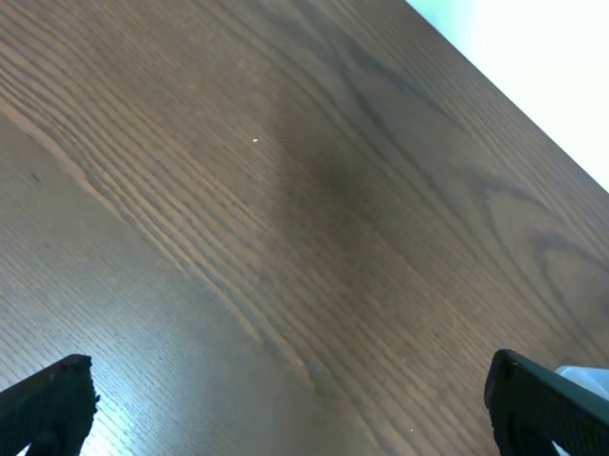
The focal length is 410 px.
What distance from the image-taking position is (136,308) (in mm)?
328

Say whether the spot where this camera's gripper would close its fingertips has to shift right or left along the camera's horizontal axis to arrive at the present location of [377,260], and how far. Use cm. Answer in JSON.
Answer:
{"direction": "right", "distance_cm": 7.2}

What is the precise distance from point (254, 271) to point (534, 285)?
0.276 metres

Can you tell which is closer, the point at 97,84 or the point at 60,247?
the point at 60,247

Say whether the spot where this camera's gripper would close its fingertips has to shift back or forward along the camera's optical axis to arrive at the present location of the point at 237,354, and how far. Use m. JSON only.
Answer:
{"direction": "forward", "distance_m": 0.246}

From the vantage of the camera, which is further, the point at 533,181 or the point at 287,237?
the point at 533,181

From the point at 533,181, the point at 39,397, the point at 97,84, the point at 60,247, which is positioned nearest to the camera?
the point at 39,397

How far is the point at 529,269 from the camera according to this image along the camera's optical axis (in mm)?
416

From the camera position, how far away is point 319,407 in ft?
1.149

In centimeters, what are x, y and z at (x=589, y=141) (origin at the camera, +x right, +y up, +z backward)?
(27.8, 8.5, -41.6)

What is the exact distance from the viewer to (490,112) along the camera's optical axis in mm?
432

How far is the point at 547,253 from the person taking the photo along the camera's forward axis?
423 millimetres

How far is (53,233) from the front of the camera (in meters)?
0.321

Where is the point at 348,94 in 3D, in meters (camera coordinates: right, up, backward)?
(0.041, 0.129, -0.399)

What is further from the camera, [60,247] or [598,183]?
[598,183]

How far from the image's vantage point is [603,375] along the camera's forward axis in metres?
0.410

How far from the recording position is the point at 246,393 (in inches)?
13.32

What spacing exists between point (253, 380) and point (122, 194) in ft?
0.626

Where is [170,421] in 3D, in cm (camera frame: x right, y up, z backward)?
(-10.7, -15.5, -32.2)

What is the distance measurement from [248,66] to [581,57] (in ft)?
0.937

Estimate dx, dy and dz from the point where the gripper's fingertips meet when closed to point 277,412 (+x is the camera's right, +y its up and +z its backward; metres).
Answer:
(-0.017, -0.120, -0.247)

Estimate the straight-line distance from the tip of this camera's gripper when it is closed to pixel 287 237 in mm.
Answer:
272

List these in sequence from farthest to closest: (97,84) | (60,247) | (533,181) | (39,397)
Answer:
(533,181)
(97,84)
(60,247)
(39,397)

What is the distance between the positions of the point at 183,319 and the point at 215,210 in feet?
0.313

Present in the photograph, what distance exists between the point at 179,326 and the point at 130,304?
44 millimetres

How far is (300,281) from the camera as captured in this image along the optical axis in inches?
14.25
